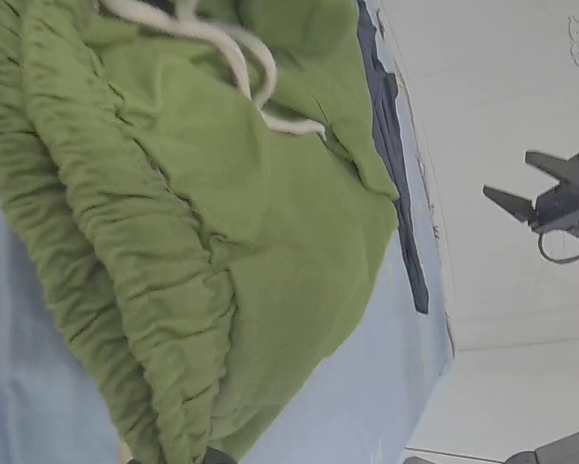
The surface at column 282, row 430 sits 20 centimetres from the camera.
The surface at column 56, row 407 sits 9 centimetres from the camera.
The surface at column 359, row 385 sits 32 centimetres from the camera.
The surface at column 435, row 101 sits 107 centimetres from the camera.
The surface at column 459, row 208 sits 101 centimetres from the camera.
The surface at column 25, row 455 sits 7 centimetres from the camera.
